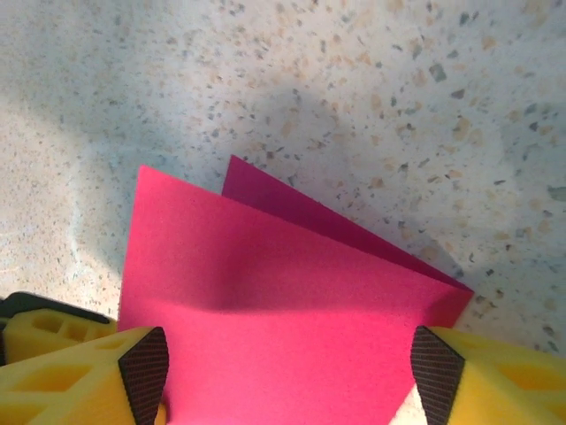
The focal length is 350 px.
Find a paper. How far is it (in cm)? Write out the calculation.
Position in the image: (289, 325)
Endpoints: (123, 281), (408, 391)
Size in pixels = √((408 - 123)² + (391 - 281)²) = 305 px
True size ≈ 9.4 cm
Distance from the camera = focal length × true size / size in pixels = 350 × 9.4 / 305 = 10.8 cm
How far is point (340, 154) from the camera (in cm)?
10.7
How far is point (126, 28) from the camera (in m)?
0.163
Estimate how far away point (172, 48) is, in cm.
14.6
